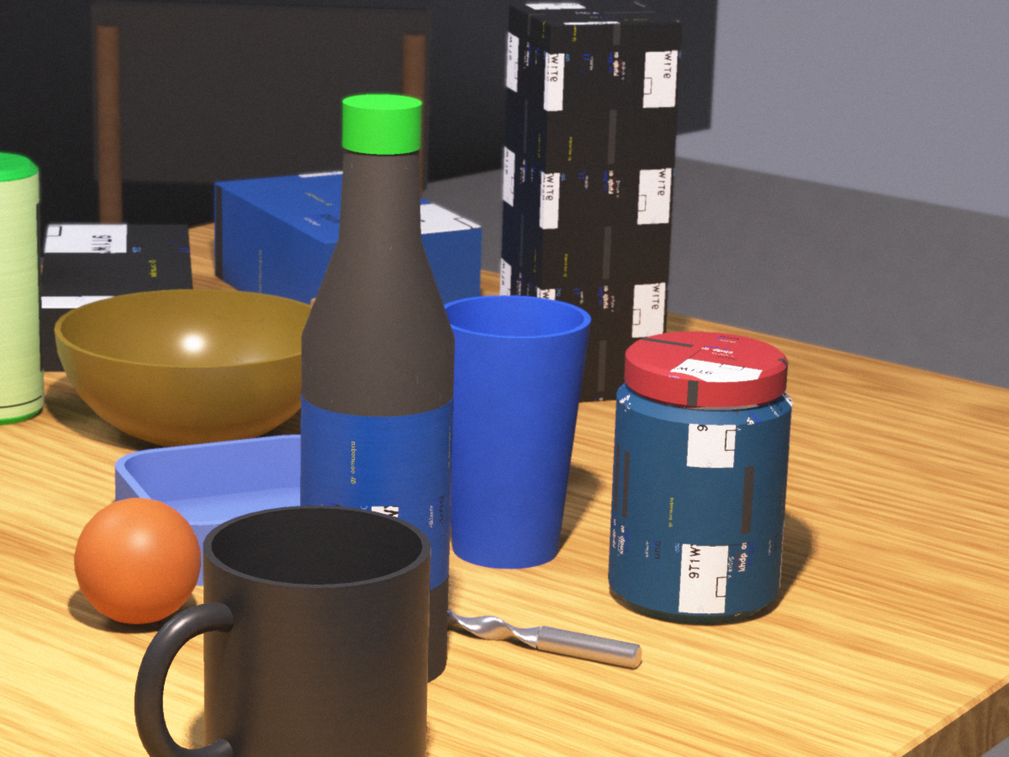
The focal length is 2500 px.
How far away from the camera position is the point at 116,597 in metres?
1.023

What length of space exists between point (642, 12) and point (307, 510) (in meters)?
0.501

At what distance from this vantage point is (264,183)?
156.4cm

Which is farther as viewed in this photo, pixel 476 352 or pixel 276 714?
pixel 476 352

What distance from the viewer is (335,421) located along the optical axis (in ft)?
3.148

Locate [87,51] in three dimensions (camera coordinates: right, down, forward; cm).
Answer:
(-86.4, -67.6, 517.1)

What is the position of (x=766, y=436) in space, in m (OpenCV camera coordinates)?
(0.110, 0.024, 1.045)

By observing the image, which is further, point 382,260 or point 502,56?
point 502,56

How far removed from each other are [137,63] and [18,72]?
2035 millimetres

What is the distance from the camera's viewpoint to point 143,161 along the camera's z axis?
10.316 feet

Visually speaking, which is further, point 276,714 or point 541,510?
point 541,510

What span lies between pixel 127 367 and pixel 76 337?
9.2 centimetres

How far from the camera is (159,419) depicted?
122.7cm

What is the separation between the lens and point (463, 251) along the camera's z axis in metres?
1.474

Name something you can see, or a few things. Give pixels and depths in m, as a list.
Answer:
- box [592,170]: 1.317 m

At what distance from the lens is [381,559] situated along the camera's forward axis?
0.923m

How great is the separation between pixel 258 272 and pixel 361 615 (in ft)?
2.242

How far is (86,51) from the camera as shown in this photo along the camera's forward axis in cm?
516.9
